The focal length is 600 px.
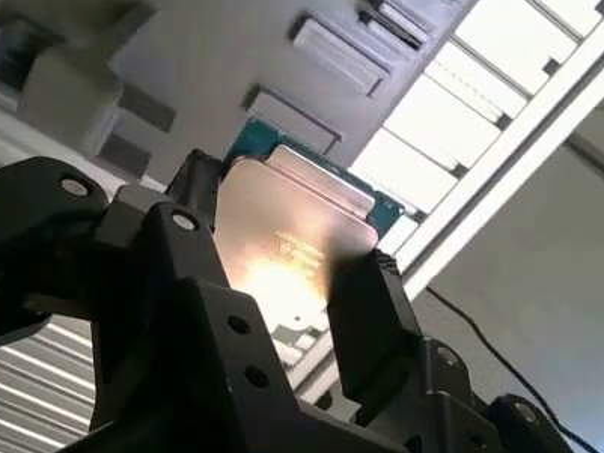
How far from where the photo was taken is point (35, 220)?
9.0 cm

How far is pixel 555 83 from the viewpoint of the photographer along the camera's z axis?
36.6cm

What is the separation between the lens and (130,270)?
0.103m

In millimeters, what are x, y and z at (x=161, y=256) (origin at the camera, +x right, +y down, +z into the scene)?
(-23, 5, 97)

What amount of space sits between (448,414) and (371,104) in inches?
11.17

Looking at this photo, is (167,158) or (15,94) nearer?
(15,94)

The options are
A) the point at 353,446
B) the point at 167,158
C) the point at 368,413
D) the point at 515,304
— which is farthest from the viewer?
the point at 515,304

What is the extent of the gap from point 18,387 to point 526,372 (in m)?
1.394

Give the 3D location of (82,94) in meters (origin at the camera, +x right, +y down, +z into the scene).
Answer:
(-0.078, -0.047, 0.207)

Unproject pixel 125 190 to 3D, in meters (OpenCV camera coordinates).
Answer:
(-0.035, -0.007, 0.118)

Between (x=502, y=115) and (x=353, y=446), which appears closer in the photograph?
(x=353, y=446)

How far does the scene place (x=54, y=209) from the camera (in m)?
0.095

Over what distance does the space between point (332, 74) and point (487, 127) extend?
106mm

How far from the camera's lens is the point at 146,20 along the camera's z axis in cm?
30.0

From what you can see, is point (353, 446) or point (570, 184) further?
point (570, 184)

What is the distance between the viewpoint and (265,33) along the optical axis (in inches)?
13.21

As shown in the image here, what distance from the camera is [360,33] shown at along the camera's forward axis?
0.338m

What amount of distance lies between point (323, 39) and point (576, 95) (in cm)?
16.1

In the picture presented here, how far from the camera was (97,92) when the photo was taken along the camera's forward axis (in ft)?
0.685

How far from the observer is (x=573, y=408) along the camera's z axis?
5.398 ft

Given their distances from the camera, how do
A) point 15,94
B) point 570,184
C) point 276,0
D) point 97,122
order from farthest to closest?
point 570,184 → point 276,0 → point 15,94 → point 97,122

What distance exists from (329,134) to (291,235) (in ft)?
0.724

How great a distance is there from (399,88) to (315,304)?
0.228m
